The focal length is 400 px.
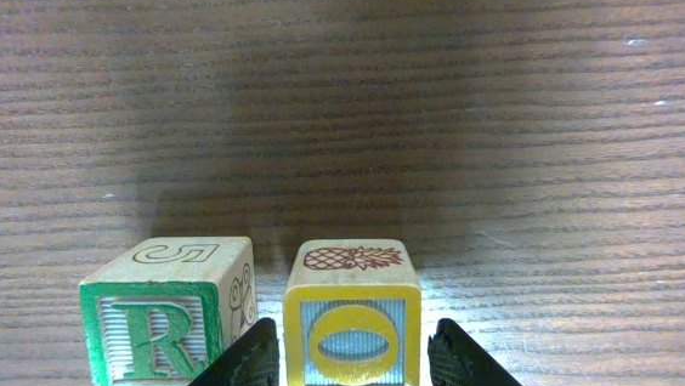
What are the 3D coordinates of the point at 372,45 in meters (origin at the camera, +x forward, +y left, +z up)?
(0.101, -0.008, 0.037)

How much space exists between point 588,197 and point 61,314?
0.157m

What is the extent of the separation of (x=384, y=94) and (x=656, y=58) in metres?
0.071

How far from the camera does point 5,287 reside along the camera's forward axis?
0.116 m

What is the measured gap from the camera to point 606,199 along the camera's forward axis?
0.108 metres

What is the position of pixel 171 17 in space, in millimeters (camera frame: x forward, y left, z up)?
(100, 43, 44)

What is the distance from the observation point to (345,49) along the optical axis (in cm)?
10.1

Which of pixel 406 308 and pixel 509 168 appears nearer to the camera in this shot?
pixel 406 308

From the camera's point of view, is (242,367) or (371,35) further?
(371,35)

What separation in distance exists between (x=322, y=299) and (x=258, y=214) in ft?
0.125

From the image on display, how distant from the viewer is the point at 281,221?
0.362 ft

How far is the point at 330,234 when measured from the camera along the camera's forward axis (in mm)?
111

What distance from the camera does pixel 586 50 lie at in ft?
0.327

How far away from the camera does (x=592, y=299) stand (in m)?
0.114

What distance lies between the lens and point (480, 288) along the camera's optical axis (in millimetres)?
114

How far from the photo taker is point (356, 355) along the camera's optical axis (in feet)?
0.268

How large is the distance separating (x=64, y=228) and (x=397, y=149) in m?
0.096

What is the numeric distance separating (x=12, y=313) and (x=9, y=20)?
8.2cm

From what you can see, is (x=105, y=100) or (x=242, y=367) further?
(x=105, y=100)

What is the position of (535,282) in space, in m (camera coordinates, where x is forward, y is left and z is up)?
(0.113, -0.056, -0.026)

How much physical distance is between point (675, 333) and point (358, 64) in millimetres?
124
